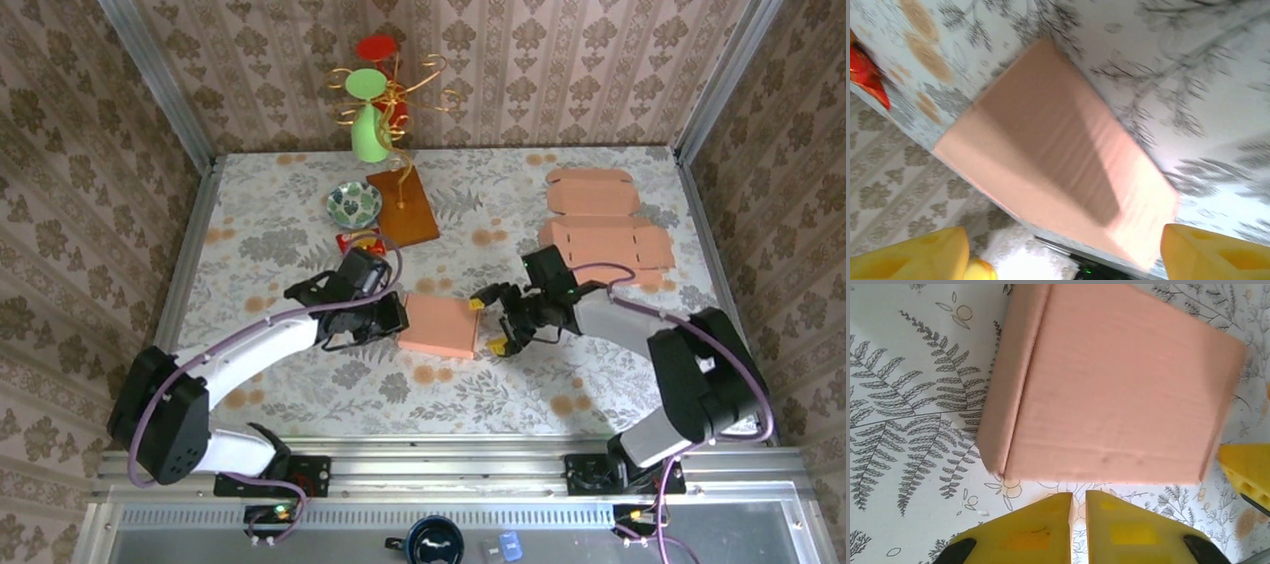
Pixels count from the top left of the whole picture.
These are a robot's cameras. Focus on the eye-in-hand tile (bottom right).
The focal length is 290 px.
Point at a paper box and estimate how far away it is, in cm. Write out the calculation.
Location: (1117, 370)
Edge pixels: (1078, 481), (1138, 291)
Size in pixels = sqrt((1138 - 1078)^2 + (481 - 291)^2) = 199 px
True size: about 10.0 cm
Distance = focal length * true size / size in pixels = 290 * 10.0 / 199 = 14.6 cm
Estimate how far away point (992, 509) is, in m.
0.174
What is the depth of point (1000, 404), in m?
0.132
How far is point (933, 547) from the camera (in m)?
0.161
